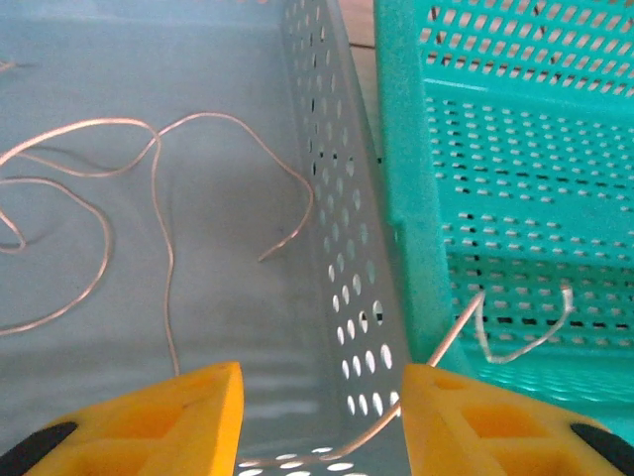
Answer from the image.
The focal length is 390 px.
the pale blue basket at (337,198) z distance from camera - 7.0 in
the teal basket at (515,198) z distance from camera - 10.0 in
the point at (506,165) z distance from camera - 10.3 in
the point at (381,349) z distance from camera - 5.3 in
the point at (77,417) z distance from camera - 2.6 in
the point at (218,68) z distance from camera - 9.9 in
